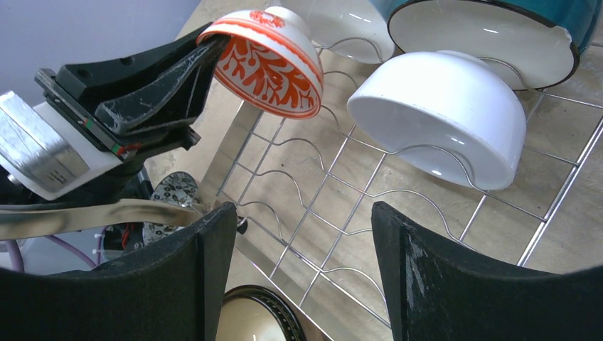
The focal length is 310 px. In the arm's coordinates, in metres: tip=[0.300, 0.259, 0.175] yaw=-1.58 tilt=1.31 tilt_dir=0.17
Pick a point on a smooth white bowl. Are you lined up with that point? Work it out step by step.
Smooth white bowl: at (434, 101)
Where the gripper would land, going straight down: (407, 244)
Offset right in the image ≈ 0.059 m
Offset up in the image ≈ 0.064 m
Image right, in the arm's axes = (cos(yaw), sin(yaw)) = (cos(-1.58), sin(-1.58)) = (-0.009, -1.000)
Image up, in the arm's axes = (-sin(yaw), cos(yaw)) = (1.000, -0.009)
Move = offset right × image right + offset up × image up = 0.059 × (-0.009, -1.000) + 0.064 × (1.000, -0.009) = (0.063, -0.060) m
New position = tip + move = (0.300, 0.259) + (0.063, -0.060) = (0.363, 0.199) m
Distance to move = √(0.063² + (-0.060)²) = 0.087 m
Lined up (within 0.02 m)? 0.087 ≥ 0.02, so no
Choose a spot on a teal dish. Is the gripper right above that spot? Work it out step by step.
Teal dish: at (532, 33)
Where the gripper would land, going straight down: (407, 244)
Offset right in the image ≈ 0.116 m
Offset up in the image ≈ 0.105 m
Image right, in the arm's axes = (cos(yaw), sin(yaw)) = (cos(-1.58), sin(-1.58)) = (-0.009, -1.000)
Image up, in the arm's axes = (-sin(yaw), cos(yaw)) = (1.000, -0.009)
Move = offset right × image right + offset up × image up = 0.116 × (-0.009, -1.000) + 0.105 × (1.000, -0.009) = (0.104, -0.117) m
New position = tip + move = (0.300, 0.259) + (0.104, -0.117) = (0.404, 0.142) m
Distance to move = √(0.104² + (-0.117)²) = 0.157 m
Lined up (within 0.02 m)? 0.157 ≥ 0.02, so no
